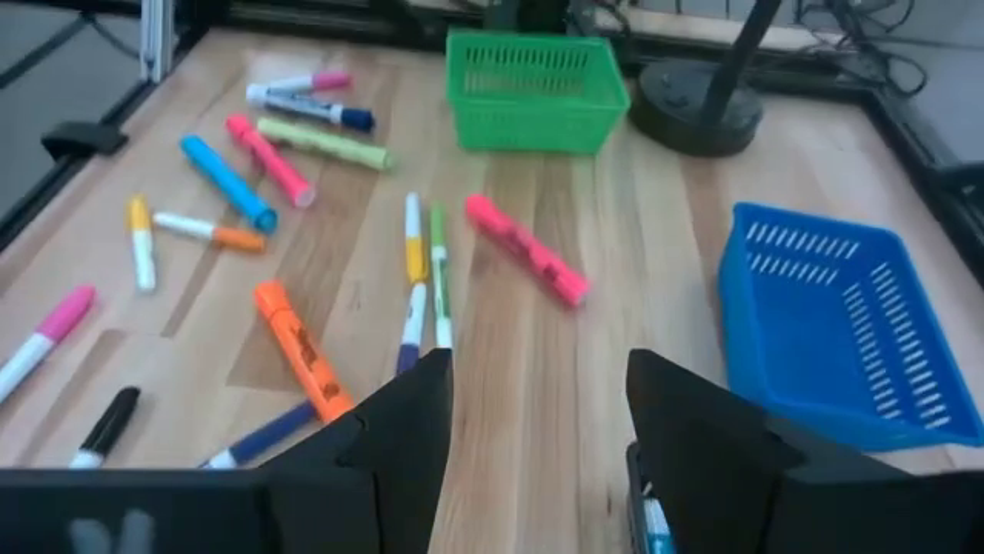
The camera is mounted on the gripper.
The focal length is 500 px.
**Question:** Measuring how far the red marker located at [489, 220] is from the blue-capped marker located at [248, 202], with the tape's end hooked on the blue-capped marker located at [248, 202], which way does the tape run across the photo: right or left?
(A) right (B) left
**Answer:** A

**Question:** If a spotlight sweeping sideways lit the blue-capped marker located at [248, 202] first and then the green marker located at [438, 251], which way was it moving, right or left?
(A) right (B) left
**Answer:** A

